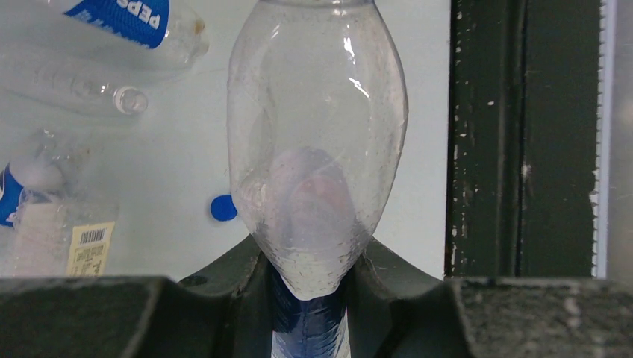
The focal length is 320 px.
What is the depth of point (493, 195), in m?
0.305
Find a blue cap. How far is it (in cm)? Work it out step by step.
Pixel: (222, 208)
Endpoints: (218, 197), (227, 220)
Apparent size = √((227 − 218)² + (220 − 197)²) = 25 px
Actual size ≈ 2.8 cm
Depth = focal length × actual size ÷ apparent size = 320 × 2.8 ÷ 25 = 35.8 cm
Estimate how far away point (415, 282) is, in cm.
7.2
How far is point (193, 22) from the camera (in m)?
0.382
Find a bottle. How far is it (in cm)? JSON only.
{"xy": [159, 24], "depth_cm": 30.4}
